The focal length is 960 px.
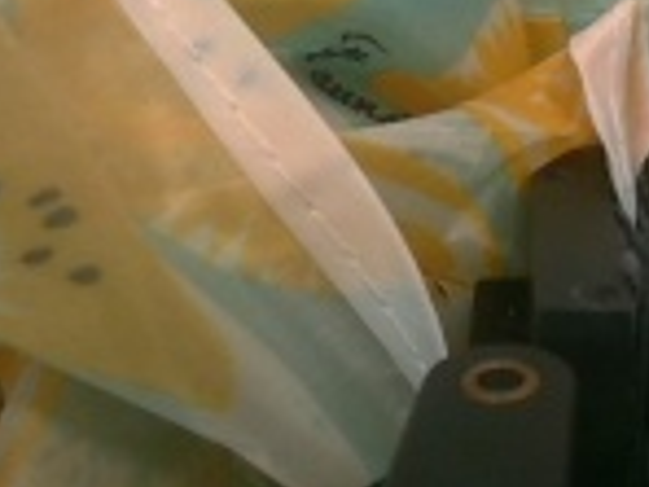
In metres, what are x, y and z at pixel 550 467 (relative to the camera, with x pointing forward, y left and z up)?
(0.061, -0.015, -0.014)

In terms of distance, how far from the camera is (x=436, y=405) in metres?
0.069

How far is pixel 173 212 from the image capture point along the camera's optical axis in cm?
8.9

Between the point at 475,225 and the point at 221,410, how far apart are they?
3.0 centimetres

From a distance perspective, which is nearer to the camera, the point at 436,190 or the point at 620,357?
the point at 620,357

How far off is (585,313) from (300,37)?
44mm

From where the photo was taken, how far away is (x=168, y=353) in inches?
3.49

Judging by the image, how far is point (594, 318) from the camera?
7.5cm

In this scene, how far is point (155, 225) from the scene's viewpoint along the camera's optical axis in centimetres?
8.9

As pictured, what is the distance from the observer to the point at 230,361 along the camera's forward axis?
8.8 centimetres

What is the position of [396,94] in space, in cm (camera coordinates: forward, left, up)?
(10.4, -0.8, 1.6)

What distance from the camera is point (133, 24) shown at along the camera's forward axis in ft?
0.302

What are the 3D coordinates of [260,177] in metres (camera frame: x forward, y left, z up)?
(0.089, 0.005, 0.006)

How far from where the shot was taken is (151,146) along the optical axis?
0.090m

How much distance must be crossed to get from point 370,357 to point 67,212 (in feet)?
0.096

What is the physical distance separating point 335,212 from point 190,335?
1.6 cm

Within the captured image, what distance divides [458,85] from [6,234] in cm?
4.6

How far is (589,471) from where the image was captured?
7.6 centimetres

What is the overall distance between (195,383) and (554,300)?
0.033 metres
